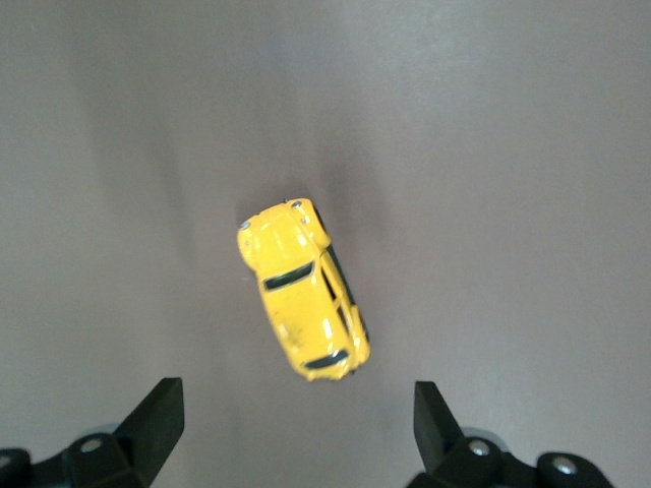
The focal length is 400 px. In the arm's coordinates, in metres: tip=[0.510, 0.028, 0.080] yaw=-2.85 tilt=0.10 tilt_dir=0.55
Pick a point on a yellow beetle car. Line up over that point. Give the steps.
Yellow beetle car: pixel (303, 303)
Going straight down, the gripper lands at: (314, 349)
Offset right in the image ≈ -0.004 m
Offset up in the image ≈ 0.024 m
Image right, in the arm's axes = (cos(yaw), sin(yaw)) = (cos(-2.85), sin(-2.85)) = (-0.958, -0.287)
Image up, in the arm's axes = (-sin(yaw), cos(yaw)) = (0.287, -0.958)
Move = offset right * image right + offset up * image up = -0.004 * (-0.958, -0.287) + 0.024 * (0.287, -0.958) = (0.011, -0.022) m
New position = tip + move = (0.510, 0.028) + (0.011, -0.022) = (0.521, 0.006) m
Length of the move = sqrt(0.011^2 + (-0.022)^2) = 0.025 m
Lined up before the move (within 0.02 m)? 0.025 >= 0.02, so no
